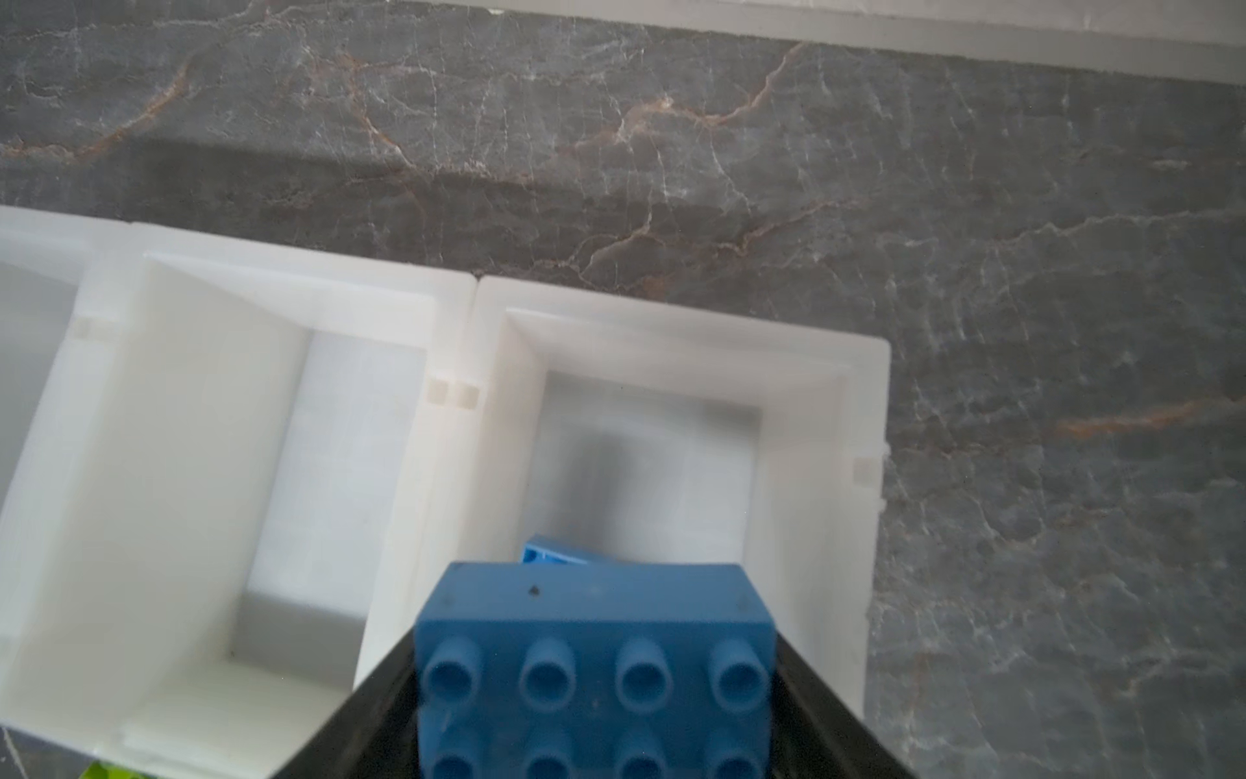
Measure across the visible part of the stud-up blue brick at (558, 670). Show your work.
Physical span ≈ 5.4 cm
Opposite edges: (418, 670), (772, 670)
Span in pixels = 772 - 418 = 354 px
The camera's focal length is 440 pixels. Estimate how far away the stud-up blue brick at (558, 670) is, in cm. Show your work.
Distance = focal length * physical span / span in pixels = 440 * 5.4 / 354 = 6.7 cm
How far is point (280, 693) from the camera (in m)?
0.182
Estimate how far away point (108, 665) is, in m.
0.145
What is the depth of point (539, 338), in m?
0.149
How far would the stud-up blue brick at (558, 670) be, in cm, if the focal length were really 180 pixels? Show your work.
Distance = focal length * physical span / span in pixels = 180 * 5.4 / 354 = 2.7 cm
